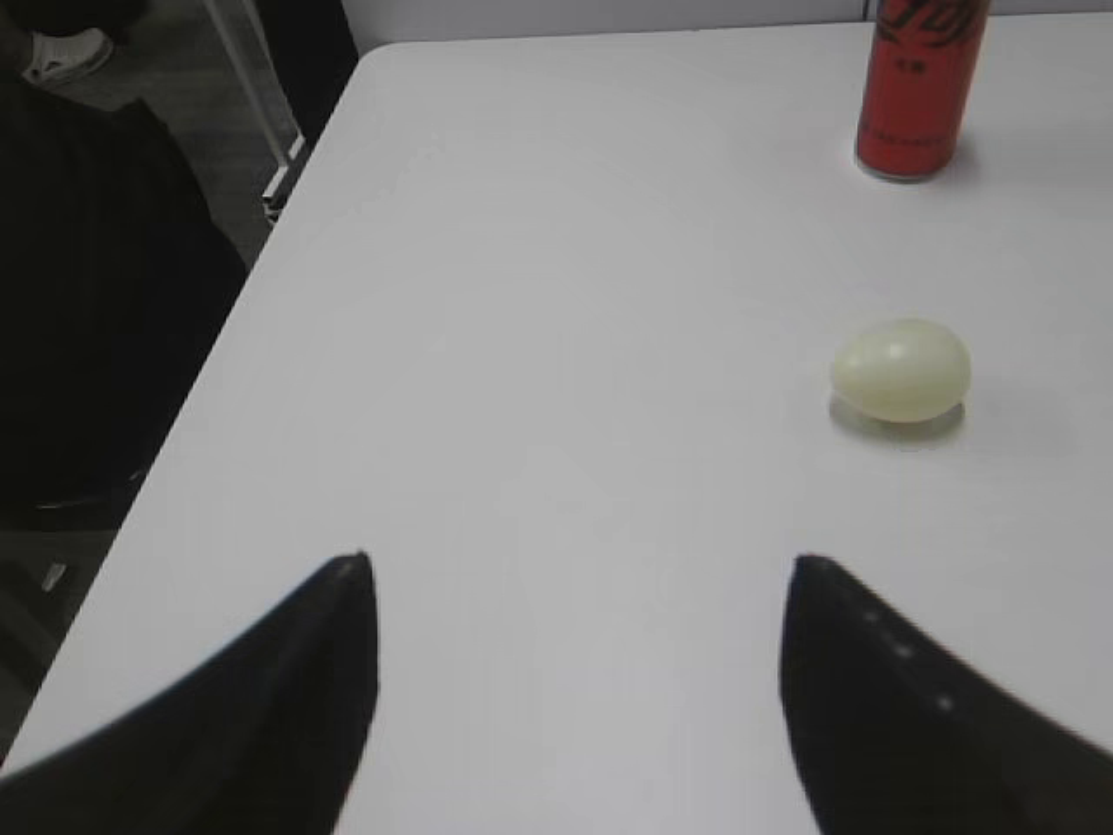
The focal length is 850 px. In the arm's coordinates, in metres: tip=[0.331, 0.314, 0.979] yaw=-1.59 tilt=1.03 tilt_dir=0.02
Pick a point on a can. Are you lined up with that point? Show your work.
Can: at (920, 84)
Spot straight below the gripper: below the image
Offset right in the image ≈ 0.171 m
Offset up in the image ≈ 0.349 m
Image right, in the arm's axes = (cos(yaw), sin(yaw)) = (cos(-1.59), sin(-1.59)) = (-0.019, -1.000)
Image up, in the arm's axes = (-sin(yaw), cos(yaw)) = (1.000, -0.019)
Move = offset right · image right + offset up · image up = 0.171 · (-0.019, -1.000) + 0.349 · (1.000, -0.019) = (0.346, -0.178) m
Target = tip + move = (0.331, 0.314) + (0.346, -0.178) = (0.677, 0.136) m
Length of the move = √(0.346² + (-0.178)²) = 0.389 m
Lined up (within 0.02 m)? 0.389 ≥ 0.02, so no
